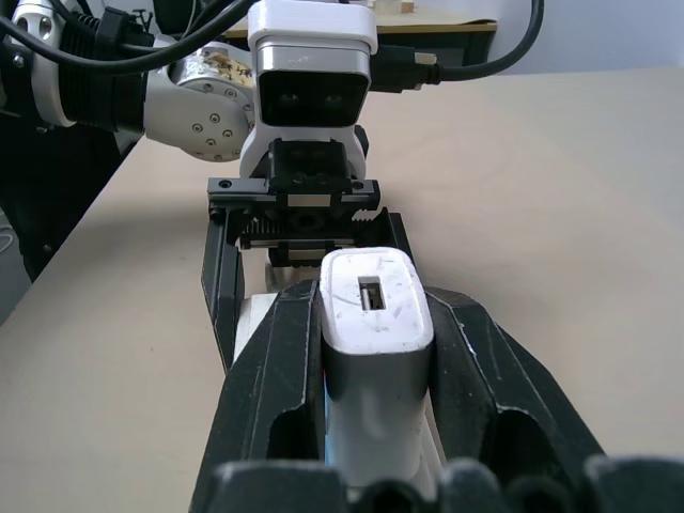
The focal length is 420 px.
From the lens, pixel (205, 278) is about 17.0cm away.
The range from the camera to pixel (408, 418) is 8.8cm.
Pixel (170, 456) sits 15.2cm from the camera.
